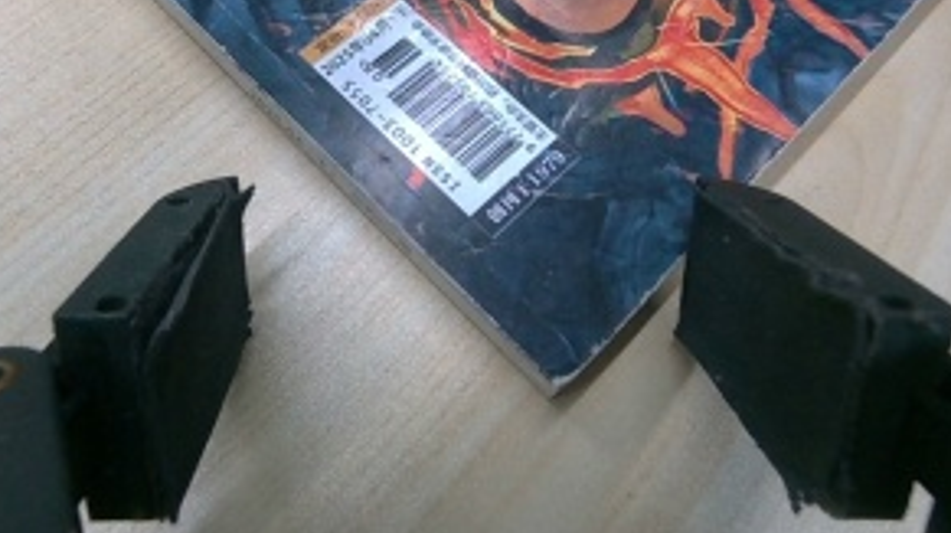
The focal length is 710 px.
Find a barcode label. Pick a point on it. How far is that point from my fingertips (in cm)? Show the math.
Where the fingertips would meet: pixel (468, 221), depth ≈ 11.4 cm
Barcode label: pixel (446, 103), depth ≈ 11.9 cm
Ahead = object depth - fingertip depth = 11.9 - 11.4 = 0.5 cm
Right of the fingertips ≈ -0.3 cm
Down from the fingertips ≈ -1.9 cm
Straight-line distance = √(ahead² + right² + down²) = √(0.5² + (-0.3)² + (-1.9)²) = 2.0 cm
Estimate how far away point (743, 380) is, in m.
0.079
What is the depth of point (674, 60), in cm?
12.4
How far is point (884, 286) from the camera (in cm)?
6.4
